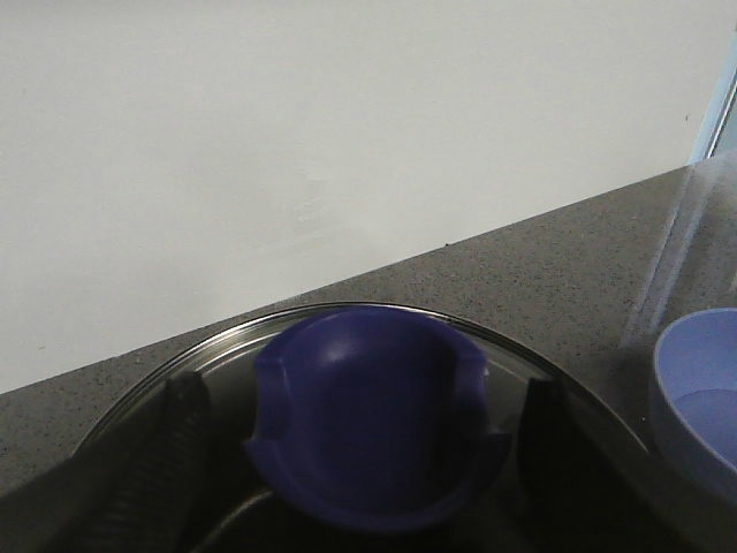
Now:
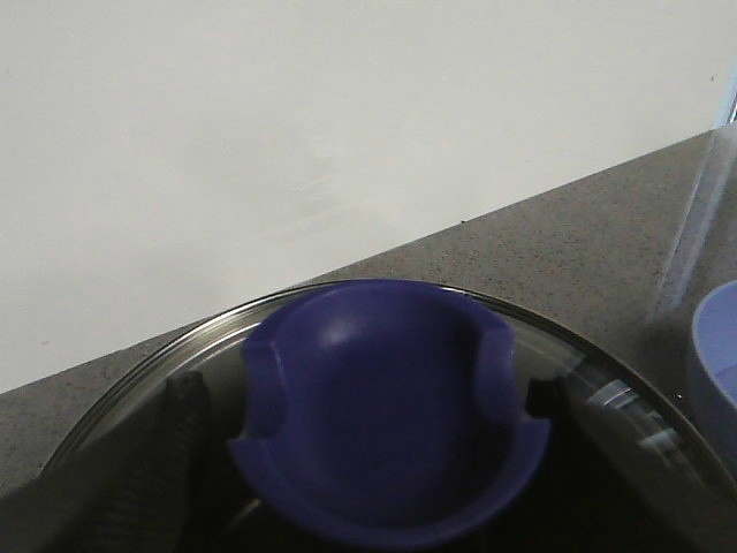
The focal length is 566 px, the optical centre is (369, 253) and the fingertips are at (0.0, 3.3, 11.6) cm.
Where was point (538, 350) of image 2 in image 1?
[506, 371]
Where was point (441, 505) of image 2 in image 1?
[414, 497]
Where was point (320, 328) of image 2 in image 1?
[321, 348]
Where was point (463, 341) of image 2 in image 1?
[443, 364]
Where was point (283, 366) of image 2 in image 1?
[289, 380]
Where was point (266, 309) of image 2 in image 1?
[267, 326]
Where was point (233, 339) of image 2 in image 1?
[235, 352]
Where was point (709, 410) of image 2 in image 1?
[667, 433]
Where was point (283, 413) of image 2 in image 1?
[289, 419]
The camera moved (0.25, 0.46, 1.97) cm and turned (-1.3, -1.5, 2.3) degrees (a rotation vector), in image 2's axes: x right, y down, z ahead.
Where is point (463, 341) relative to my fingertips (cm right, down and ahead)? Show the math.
Same point in image 1: (443, 364)
Lens distortion: small
Corrected for the turn = (443, 364) rotated by (1.3, 1.5, -2.3) degrees = (462, 348)
Shift in y = 348 - 341 = 7 px, too small to triangulate
Depth ≈ 11.9 cm
Right of the camera = (x - centre x) · depth / focal length = (463 - 369) · 11.9 / 566 = 2.0 cm
Down from the camera = (y - centre y) · depth / focal length = (341 - 253) · 11.9 / 566 = 1.9 cm
From the fingertips = (right, down, depth) - fingertips = (2.0, 1.9, 11.9) - (0.0, 3.3, 11.6) = (2.0, -1.4, 0.3) cm
Between the fingers? maybe
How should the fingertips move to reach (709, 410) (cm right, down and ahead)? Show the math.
Same point in image 1: (667, 433)
Lens distortion: small
Corrected for the turn = (667, 433) rotated by (1.3, 1.5, -2.3) degrees = (691, 409)
Shift in x = 691 - 709 = -18 px
Pixels from centre = 691 - 369 = 322 px
Depth = (focal length · move right - pixels from centre · move ahead) / shift = (566 · 0.25 - 322 · 1.97) / (-18) = (141.5 - 634.34) / (-18) = -492.84 / (-18) = 27.4 cm
Right of the camera ≈ 16.3 cm
Down from the camera ≈ 7.5 cm
From the fingertips = (right, down, depth) - fingertips = (16.3, 7.5, 27.4) - (0.0, 3.3, 11.6) = (16.3, 4.2, 15.8) cm
Between the fingers? no
